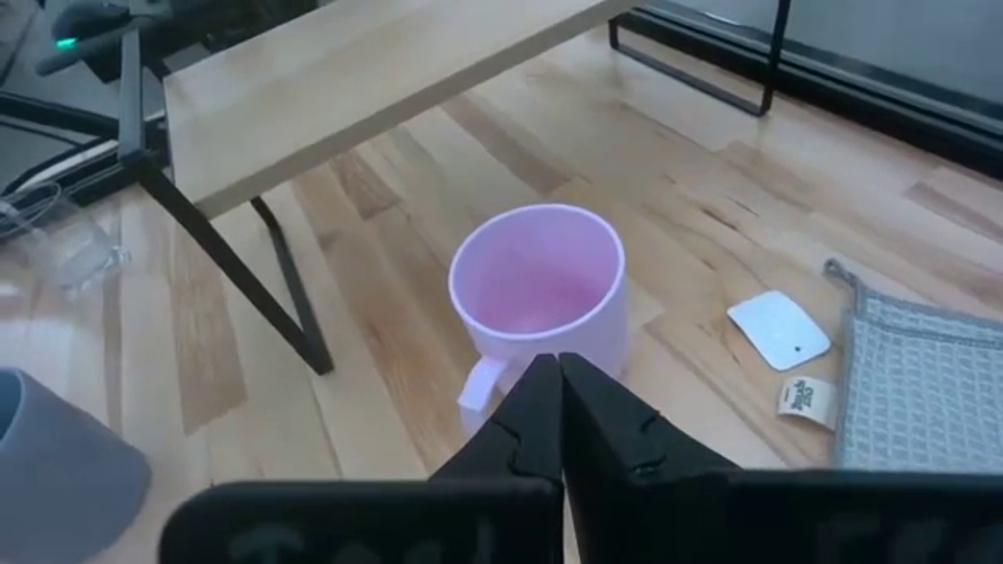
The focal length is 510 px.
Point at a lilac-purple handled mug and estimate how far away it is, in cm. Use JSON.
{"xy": [536, 298], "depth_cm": 31.0}
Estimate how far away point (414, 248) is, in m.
0.412
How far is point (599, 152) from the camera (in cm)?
43.9
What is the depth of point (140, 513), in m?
0.310
